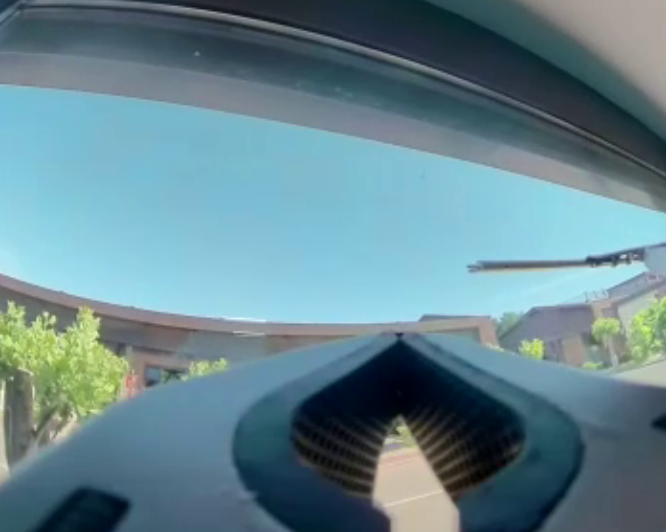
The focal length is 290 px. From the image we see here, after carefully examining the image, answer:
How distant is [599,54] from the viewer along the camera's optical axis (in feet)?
0.874

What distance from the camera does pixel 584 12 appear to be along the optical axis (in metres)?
0.210

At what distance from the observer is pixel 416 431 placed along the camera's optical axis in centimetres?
10.6

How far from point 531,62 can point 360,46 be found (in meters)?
0.295

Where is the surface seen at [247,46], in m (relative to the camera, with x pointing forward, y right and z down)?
(0.302, -0.124, -0.268)

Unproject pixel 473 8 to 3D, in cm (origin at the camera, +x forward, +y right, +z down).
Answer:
(25.9, 18.1, -35.1)

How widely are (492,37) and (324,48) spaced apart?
0.851ft

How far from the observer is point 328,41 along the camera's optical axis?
288mm

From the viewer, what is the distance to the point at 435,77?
32.4 cm

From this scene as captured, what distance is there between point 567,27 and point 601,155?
1.162 feet

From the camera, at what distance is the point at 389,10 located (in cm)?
26.8

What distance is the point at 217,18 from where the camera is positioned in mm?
263

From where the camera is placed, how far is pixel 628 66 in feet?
0.870

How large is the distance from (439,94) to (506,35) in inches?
5.88

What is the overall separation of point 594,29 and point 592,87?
0.141 meters

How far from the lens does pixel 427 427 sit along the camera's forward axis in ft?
0.320

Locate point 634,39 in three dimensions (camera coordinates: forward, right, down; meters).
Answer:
(0.214, 0.506, -0.365)

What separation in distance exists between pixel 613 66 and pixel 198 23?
69.1 centimetres

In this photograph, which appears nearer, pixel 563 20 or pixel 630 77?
pixel 563 20
